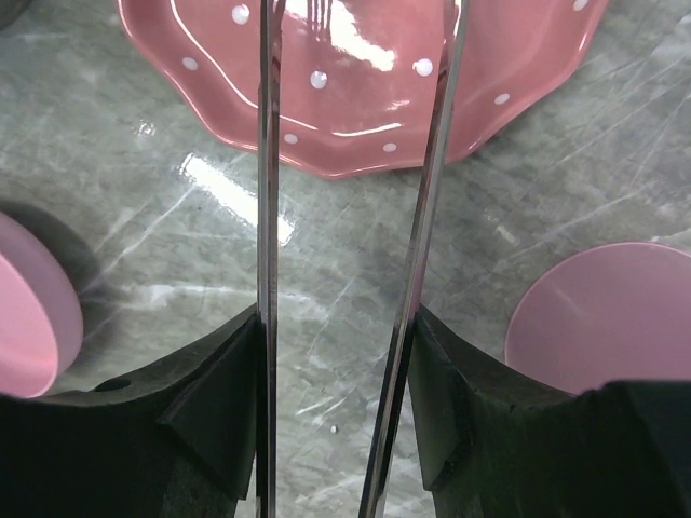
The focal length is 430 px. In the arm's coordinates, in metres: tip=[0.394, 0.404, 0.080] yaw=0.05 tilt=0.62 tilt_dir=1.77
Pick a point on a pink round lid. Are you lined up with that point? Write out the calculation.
Pink round lid: at (606, 317)
Where the gripper would land, going straight down: (358, 261)
Error right in the image ≈ 0.121 m
Error up in the image ≈ -0.026 m
Image right, in the arm's axes = (cos(yaw), sin(yaw)) = (cos(0.05), sin(0.05)) = (0.999, 0.050)
Image up, in the arm's axes = (-sin(yaw), cos(yaw)) = (-0.050, 0.999)
Move = error right · image right + error up · image up = 0.121 · (0.999, 0.050) + (-0.026) · (-0.050, 0.999) = (0.122, -0.020) m
Target = tip + move = (0.394, 0.404) + (0.122, -0.020) = (0.516, 0.384) m
Distance to move = √(0.122² + (-0.020)²) = 0.124 m
Lined up (within 0.02 m)? 0.124 ≥ 0.02, so no
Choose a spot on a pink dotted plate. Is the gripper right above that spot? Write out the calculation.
Pink dotted plate: at (361, 59)
Where the gripper would land, going straight down: (358, 261)
Error right in the image ≈ 0.003 m
Error up in the image ≈ 0.090 m
Image right, in the arm's axes = (cos(yaw), sin(yaw)) = (cos(0.05), sin(0.05)) = (0.999, 0.050)
Image up, in the arm's axes = (-sin(yaw), cos(yaw)) = (-0.050, 0.999)
Move = error right · image right + error up · image up = 0.003 · (0.999, 0.050) + 0.090 · (-0.050, 0.999) = (-0.002, 0.090) m
Target = tip + move = (0.394, 0.404) + (-0.002, 0.090) = (0.392, 0.494) m
Distance to move = √((-0.002)² + 0.090²) = 0.090 m
Lined up (within 0.02 m)? 0.090 ≥ 0.02, so no
